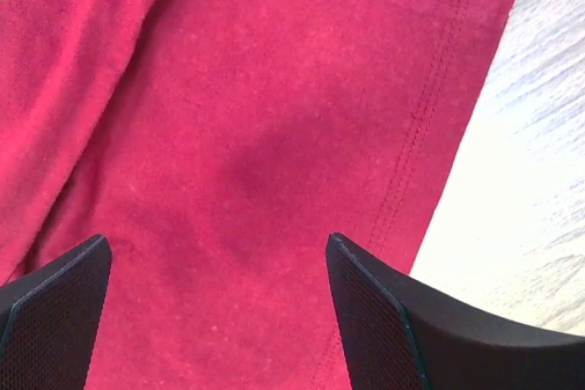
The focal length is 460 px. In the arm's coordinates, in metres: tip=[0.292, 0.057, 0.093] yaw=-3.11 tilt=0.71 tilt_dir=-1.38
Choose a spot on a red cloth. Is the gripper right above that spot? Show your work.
Red cloth: at (242, 83)
Where the gripper would land: (242, 197)
Offset right in the picture ≈ 0.001 m
Offset up in the picture ≈ 0.055 m
Picture right, in the arm's axes = (cos(yaw), sin(yaw)) = (cos(-3.11), sin(-3.11)) = (-1.000, -0.032)
Picture up, in the arm's axes = (-sin(yaw), cos(yaw)) = (0.032, -1.000)
Move = offset right · picture right + offset up · picture up = 0.001 · (-1.000, -0.032) + 0.055 · (0.032, -1.000) = (0.001, -0.055) m
Goal = tip + move = (0.292, 0.057) + (0.001, -0.055) = (0.293, 0.002) m
Length of the move = √(0.001² + (-0.055)²) = 0.055 m
Lined up (within 0.02 m)? 0.055 ≥ 0.02, so no
